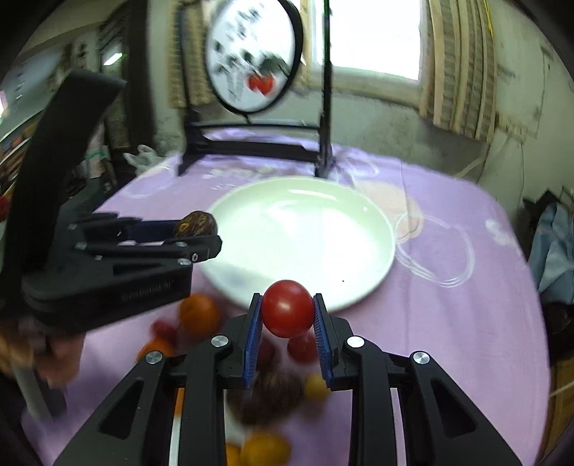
> In Hebrew reading order, which of the small round red tomato at pixel x=287, y=308 or the orange at pixel x=200, y=316 would be read first?
the small round red tomato
> If this scene were split into depth-ordered layers for compositing, would the layer for the orange at pixel x=200, y=316 sit above the layer for the small round red tomato at pixel x=287, y=308?
no
> If the robot clears objects from left to right in the image, which does it pick first, the orange at pixel x=200, y=316 or the small round red tomato at pixel x=287, y=308?
the orange
